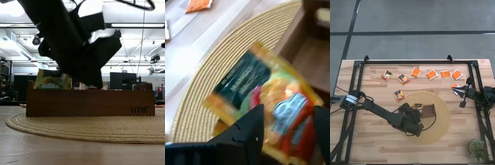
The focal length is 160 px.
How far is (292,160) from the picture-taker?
0.103 m

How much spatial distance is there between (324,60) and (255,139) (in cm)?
12.8

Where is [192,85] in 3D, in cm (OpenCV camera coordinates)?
(-7.6, 0.4, 23.8)

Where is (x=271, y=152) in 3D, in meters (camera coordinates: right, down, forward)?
(0.017, 0.047, 0.104)

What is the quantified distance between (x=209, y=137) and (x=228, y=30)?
171 millimetres

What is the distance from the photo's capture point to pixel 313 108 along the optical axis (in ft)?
0.355

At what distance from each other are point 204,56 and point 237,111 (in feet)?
0.539

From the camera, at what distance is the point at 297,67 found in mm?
171

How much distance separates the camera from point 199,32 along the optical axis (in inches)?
11.69

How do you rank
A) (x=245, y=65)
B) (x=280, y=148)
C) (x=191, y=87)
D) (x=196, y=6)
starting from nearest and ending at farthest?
(x=280, y=148) → (x=245, y=65) → (x=191, y=87) → (x=196, y=6)

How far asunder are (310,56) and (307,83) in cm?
6.1

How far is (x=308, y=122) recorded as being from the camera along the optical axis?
0.106m

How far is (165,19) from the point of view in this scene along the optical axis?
1.163ft

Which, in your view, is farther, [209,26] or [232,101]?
[209,26]

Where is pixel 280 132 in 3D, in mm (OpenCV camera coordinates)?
(23, 34, 106)

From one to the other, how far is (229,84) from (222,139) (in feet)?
0.211

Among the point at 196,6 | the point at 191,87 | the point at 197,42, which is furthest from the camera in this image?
the point at 196,6

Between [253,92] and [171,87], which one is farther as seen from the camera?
[171,87]

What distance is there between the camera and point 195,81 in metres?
0.239

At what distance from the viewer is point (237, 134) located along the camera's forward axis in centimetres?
6.6

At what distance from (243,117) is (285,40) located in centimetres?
9.5

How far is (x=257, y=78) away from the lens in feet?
0.405

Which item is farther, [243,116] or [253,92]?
[253,92]
